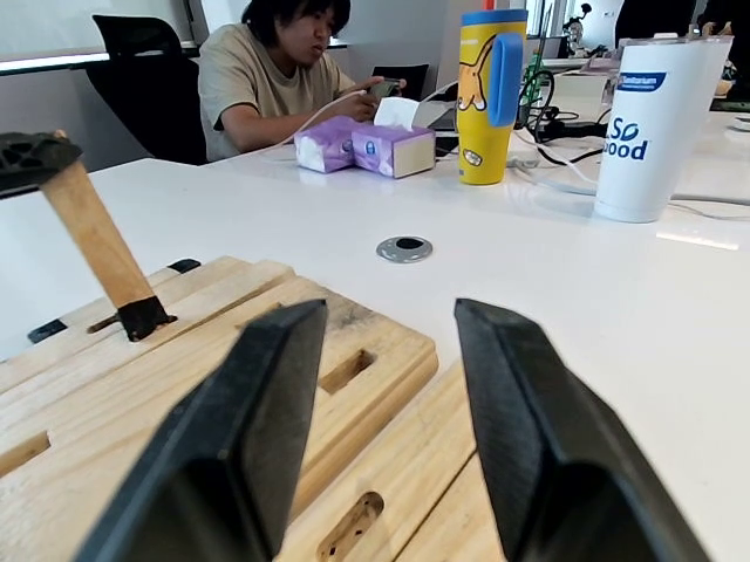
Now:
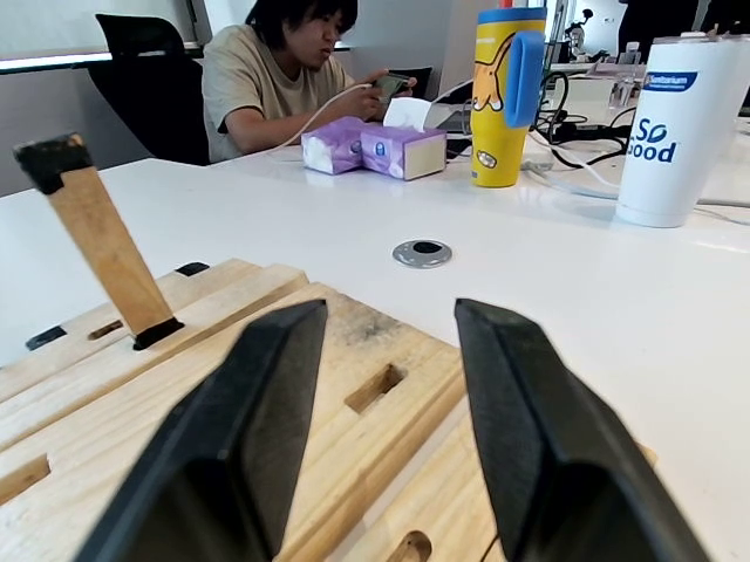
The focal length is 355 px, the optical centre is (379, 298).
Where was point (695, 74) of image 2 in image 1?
[664, 74]
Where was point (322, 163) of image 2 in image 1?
[315, 162]
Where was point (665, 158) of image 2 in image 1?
[637, 156]
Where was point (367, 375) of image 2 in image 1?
[340, 359]
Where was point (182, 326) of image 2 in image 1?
[175, 319]
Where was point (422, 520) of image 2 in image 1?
[377, 482]
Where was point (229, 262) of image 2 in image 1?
[220, 260]
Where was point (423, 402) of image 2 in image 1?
[388, 383]
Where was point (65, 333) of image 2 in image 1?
[65, 326]
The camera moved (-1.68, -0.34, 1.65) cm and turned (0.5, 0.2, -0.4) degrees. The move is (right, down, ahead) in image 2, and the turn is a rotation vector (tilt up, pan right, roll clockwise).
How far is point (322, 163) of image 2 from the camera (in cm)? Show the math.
In image 1: (315, 162)
Lens distortion: small
With the camera's turn undone = (315, 162) rotated by (-0.5, -0.2, 0.4) degrees = (315, 165)
Parallax in x = 315 - 322 = -7 px, too small to triangulate
Depth by eye ≈ 62.9 cm
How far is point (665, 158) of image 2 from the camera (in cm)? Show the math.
In image 1: (637, 156)
Lens distortion: small
With the camera's turn undone = (637, 156) rotated by (-0.5, -0.2, 0.4) degrees = (635, 162)
Parallax in x = 635 - 665 = -30 px
Pixels from centre = 635 - 379 = 256 px
Depth = (focal length × move right - pixels from centre × move ahead) / parallax = (355 × (-1.68) - 256 × 1.65) / (-30) = (-596.4 - 422.4) / (-30) = -1018.8 / (-30) = 34.0 cm
